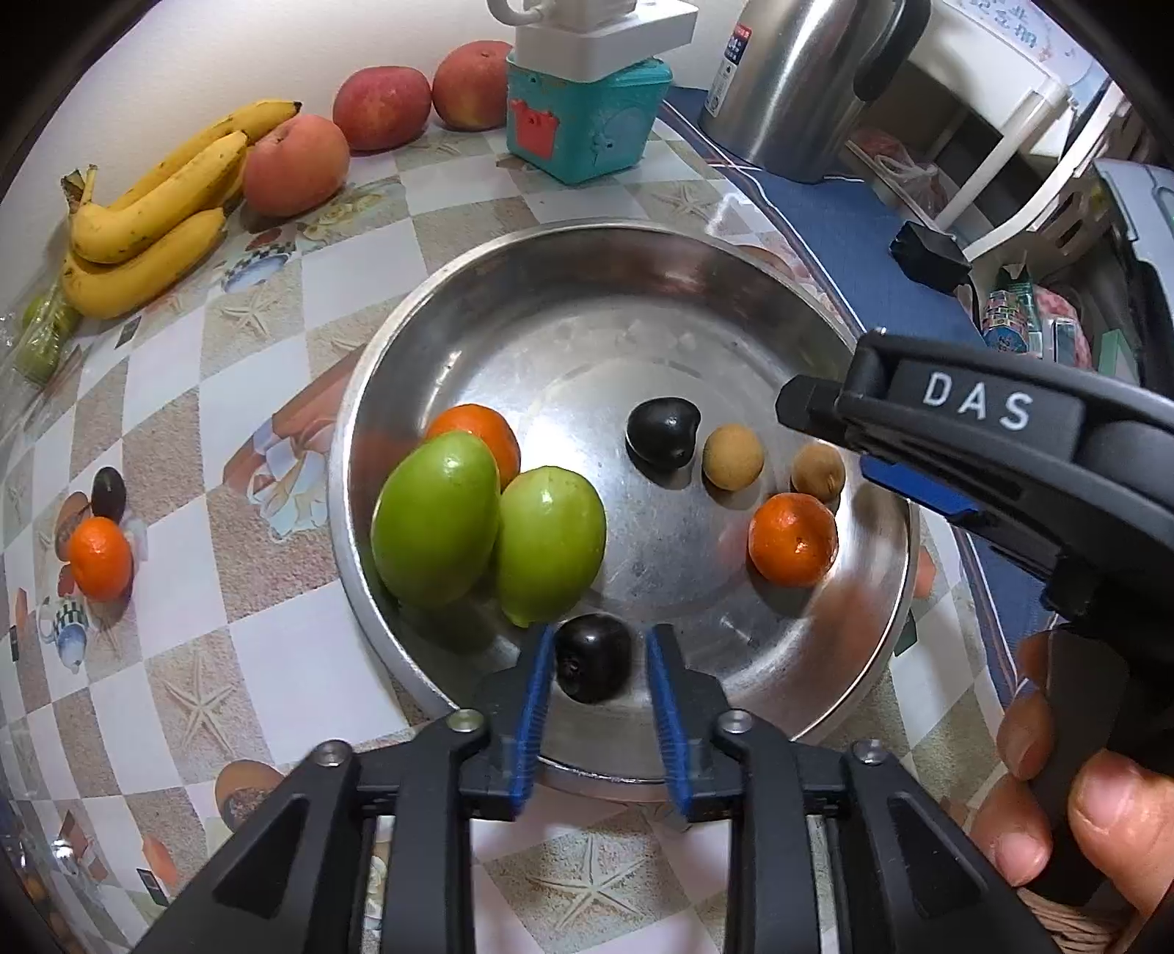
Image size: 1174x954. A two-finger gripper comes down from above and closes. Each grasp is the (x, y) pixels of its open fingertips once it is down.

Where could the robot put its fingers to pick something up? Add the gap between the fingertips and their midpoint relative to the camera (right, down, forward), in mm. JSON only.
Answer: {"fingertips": [[690, 542], [850, 551]], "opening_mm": 80, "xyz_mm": [76, 13, 174]}

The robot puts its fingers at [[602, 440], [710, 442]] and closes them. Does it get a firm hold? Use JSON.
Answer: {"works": false, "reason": "blocked"}

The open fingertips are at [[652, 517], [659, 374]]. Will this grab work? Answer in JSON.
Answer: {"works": true}

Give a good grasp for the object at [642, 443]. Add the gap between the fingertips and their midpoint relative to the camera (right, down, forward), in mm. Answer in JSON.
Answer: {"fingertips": [[657, 526], [660, 368]], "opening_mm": 71, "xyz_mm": [26, -31, 180]}

